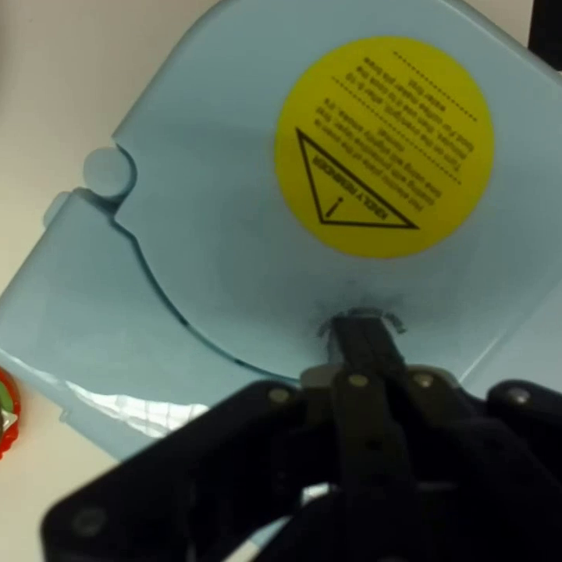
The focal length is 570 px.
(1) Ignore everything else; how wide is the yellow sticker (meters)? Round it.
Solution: 0.07 m.
